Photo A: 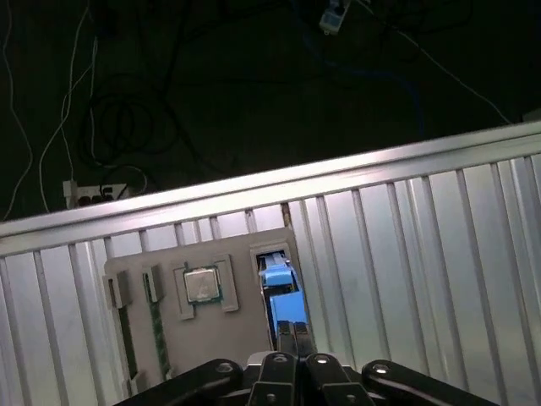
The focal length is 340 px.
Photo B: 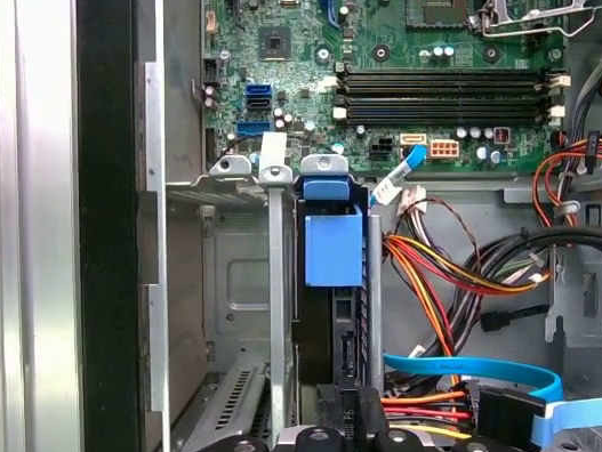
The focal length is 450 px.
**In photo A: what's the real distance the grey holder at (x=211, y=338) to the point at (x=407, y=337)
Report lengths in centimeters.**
21.5

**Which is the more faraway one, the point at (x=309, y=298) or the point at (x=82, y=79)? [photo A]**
point at (x=82, y=79)

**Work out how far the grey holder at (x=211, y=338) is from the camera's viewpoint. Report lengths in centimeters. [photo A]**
35.8

